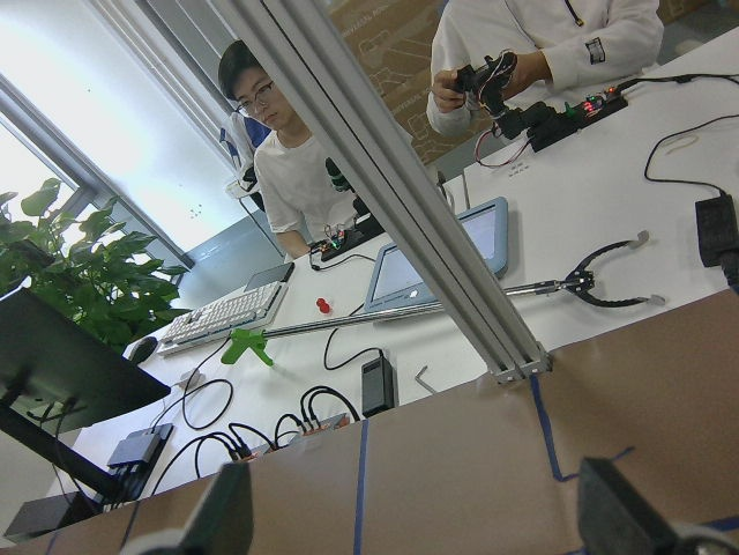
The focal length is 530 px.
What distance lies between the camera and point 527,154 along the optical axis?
3.385 ft

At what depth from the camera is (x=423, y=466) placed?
641 mm

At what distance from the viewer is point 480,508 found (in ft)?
1.835

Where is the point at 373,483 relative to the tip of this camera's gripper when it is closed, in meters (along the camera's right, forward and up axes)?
(-0.014, 0.515, -0.205)

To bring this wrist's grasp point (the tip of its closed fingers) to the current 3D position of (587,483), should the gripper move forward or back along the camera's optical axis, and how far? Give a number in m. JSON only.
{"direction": "back", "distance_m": 0.021}

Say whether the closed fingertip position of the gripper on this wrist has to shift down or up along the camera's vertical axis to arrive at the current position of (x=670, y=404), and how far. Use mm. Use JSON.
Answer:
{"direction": "down", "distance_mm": 61}

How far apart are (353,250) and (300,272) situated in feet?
0.620

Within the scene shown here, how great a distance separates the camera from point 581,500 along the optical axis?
0.143 metres

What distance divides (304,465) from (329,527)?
0.413 feet

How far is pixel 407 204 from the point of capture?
17.47 inches

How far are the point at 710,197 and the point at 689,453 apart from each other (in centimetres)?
37.7

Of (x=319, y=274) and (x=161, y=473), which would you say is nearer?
(x=161, y=473)

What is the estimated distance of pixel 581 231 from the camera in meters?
0.809

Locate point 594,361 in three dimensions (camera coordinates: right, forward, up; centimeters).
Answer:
(23.4, 57.4, -9.4)

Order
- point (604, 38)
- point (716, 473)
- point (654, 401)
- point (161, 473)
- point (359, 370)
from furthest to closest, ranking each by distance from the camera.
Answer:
1. point (161, 473)
2. point (604, 38)
3. point (359, 370)
4. point (654, 401)
5. point (716, 473)

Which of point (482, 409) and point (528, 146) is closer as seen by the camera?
point (482, 409)

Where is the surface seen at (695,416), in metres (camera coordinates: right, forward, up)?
(0.286, 0.476, -0.128)

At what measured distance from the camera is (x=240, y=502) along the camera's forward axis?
132 mm

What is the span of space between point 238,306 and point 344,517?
2.692ft

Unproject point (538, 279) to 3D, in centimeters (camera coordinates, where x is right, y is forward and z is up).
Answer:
(24.6, 80.7, -0.8)

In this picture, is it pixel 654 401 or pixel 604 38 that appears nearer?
pixel 654 401

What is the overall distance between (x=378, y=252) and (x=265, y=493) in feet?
1.758

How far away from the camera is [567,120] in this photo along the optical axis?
987 mm

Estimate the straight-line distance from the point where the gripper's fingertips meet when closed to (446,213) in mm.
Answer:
319

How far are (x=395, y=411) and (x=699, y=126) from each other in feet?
2.005

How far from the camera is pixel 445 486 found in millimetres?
603

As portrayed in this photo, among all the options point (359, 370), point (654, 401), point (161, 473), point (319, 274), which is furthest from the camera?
point (319, 274)
